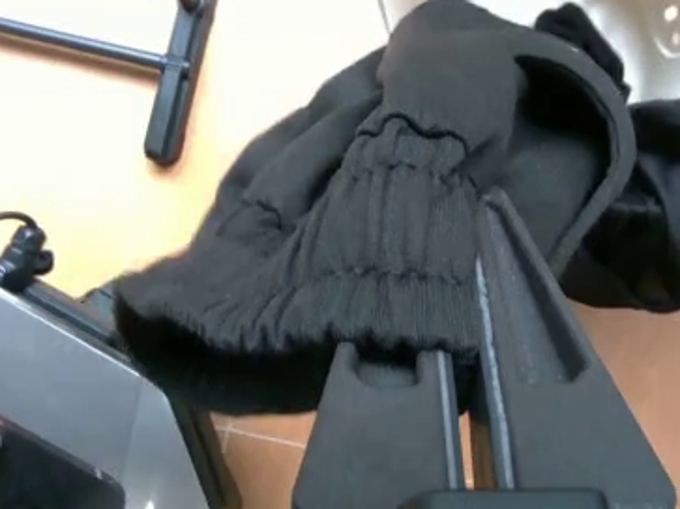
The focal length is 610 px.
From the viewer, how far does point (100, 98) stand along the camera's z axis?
75.5cm

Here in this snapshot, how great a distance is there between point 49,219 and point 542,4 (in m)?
0.663

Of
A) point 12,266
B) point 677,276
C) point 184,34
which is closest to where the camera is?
point 677,276

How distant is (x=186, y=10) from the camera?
72.0 cm

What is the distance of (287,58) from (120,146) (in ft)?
0.753

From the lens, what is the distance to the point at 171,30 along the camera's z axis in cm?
74.3

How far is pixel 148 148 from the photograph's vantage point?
0.733 meters

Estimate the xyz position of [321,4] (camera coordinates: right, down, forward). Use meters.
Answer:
(-0.022, -0.308, 0.734)

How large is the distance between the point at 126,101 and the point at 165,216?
147 mm

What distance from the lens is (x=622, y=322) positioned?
754 millimetres

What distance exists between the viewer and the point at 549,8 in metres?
0.721

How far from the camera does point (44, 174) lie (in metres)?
0.764

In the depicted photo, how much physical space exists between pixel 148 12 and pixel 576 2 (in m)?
0.527

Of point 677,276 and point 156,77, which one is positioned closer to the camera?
point 677,276

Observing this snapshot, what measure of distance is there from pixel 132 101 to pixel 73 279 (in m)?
0.228

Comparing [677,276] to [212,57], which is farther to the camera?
[212,57]

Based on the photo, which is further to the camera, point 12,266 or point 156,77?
point 156,77

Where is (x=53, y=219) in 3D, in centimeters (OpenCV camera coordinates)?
(-34.5, -4.3, 76.7)

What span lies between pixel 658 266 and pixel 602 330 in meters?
0.336

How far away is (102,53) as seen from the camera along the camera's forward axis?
0.741 m

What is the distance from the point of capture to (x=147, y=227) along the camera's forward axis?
763mm

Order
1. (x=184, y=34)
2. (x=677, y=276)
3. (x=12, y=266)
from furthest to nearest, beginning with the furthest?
1. (x=184, y=34)
2. (x=12, y=266)
3. (x=677, y=276)

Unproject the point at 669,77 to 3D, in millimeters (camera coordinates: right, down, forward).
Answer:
(382, -205, 655)
